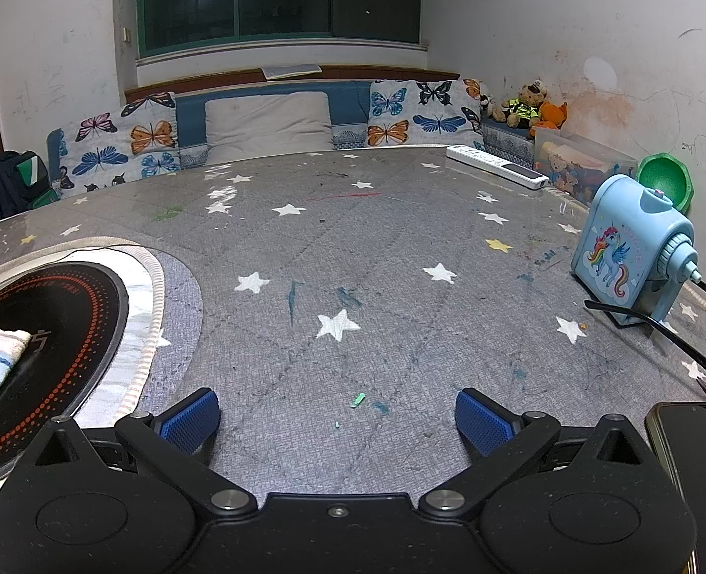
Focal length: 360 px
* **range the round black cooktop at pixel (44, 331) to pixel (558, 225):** 44.2 cm
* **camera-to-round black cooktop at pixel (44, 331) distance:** 17.9 cm
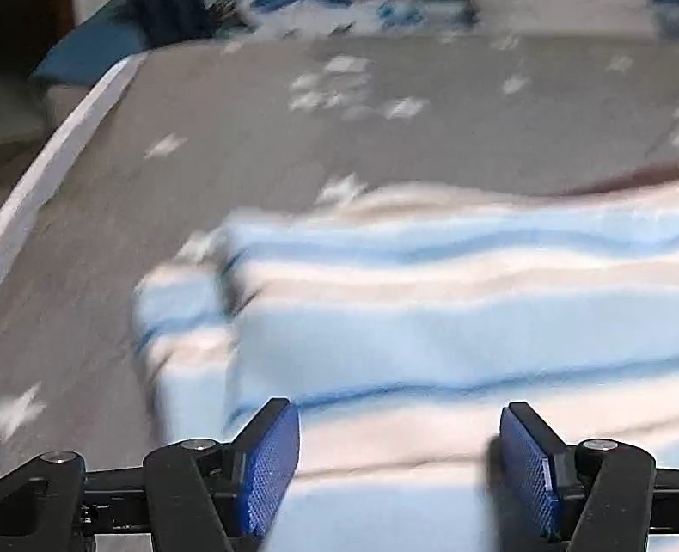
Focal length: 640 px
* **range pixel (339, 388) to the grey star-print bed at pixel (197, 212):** 15.9 cm
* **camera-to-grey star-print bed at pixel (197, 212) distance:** 30.6 cm
